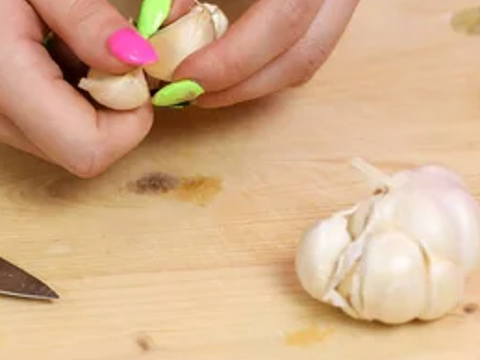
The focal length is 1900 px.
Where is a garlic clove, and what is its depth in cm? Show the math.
Pixel: (391, 279)
Edge pixels: (390, 323), (393, 231)
Size in pixels = √((393 − 390)² + (323 − 231)²) = 92 px
Physical size ≈ 2.7 cm
Depth = focal length × physical size / size in pixels = 1900 × 2.7 / 92 = 55.8 cm
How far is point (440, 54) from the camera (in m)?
0.665
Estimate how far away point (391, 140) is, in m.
0.633
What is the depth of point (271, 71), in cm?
61.2
